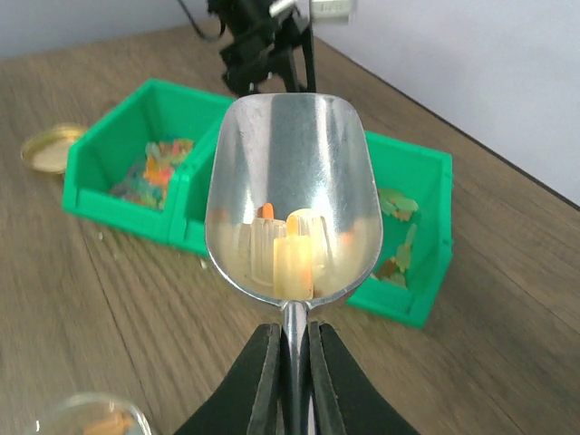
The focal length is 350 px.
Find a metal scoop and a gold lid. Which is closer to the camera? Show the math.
Metal scoop: at (293, 151), depth ≈ 13.3 cm
Gold lid: at (45, 149), depth ≈ 44.9 cm
Comparison: 13.3 < 44.9
Answer: metal scoop
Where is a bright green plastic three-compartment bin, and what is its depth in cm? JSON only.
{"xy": [164, 109], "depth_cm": 44.1}
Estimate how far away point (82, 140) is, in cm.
35.0
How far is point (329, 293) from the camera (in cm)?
10.4
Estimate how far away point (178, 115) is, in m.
0.441
